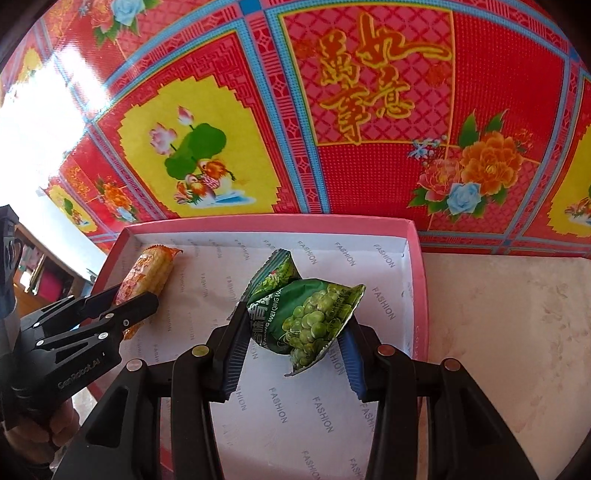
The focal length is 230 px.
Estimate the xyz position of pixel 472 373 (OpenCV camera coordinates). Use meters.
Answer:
(0.105, 0.078, 0.087)

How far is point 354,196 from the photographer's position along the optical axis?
5.00 inches

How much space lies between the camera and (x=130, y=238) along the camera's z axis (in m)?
0.215

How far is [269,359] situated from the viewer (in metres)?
0.125

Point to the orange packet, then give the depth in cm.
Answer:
[149, 274], 16.4 cm

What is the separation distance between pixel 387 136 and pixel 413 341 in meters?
0.100

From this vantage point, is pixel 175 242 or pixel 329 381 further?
pixel 175 242

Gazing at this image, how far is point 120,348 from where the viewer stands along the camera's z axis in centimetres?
15.3

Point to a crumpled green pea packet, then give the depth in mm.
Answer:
(306,315), 99 mm

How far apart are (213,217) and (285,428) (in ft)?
0.504

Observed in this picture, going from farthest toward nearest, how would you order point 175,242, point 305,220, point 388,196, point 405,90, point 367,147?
point 175,242, point 305,220, point 388,196, point 367,147, point 405,90

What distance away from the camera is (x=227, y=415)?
107mm

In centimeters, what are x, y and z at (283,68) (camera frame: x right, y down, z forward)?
(-0.5, -7.1, 7.5)

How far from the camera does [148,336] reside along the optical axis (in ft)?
0.506

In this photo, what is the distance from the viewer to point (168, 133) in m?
0.111

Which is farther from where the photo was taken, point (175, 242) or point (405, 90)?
point (175, 242)

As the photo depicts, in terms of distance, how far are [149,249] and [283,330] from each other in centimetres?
15.5

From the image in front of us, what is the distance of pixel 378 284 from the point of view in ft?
0.447
